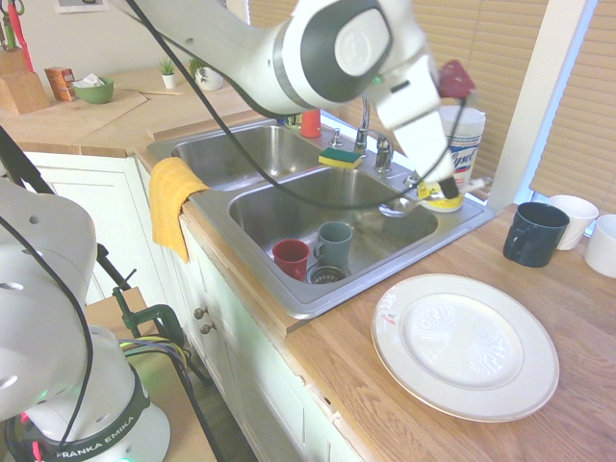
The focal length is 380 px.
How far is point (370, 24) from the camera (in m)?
0.350
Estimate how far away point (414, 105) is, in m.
0.399
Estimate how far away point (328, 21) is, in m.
0.331
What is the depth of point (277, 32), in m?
0.377
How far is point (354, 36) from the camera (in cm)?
34.2
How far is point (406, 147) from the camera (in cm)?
42.2
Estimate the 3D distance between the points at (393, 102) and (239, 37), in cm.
18.1
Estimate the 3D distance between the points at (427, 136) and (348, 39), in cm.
13.7
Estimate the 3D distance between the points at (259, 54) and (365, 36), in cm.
11.6
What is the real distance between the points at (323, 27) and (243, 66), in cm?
11.8
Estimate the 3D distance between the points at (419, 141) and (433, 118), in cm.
2.8
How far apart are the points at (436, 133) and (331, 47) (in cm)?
15.0
